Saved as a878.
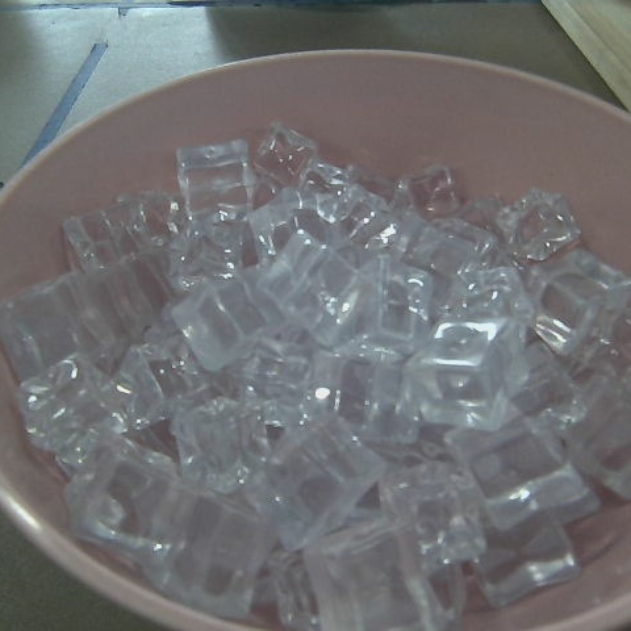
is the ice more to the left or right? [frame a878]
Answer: right
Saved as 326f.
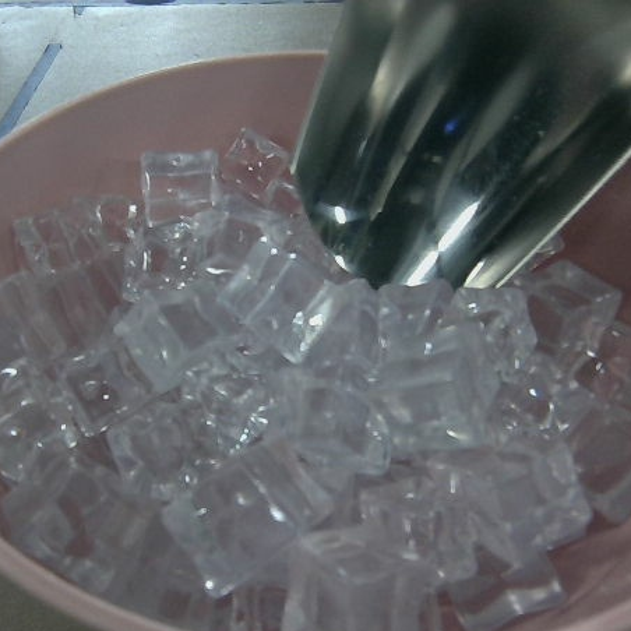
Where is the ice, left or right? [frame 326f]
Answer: left
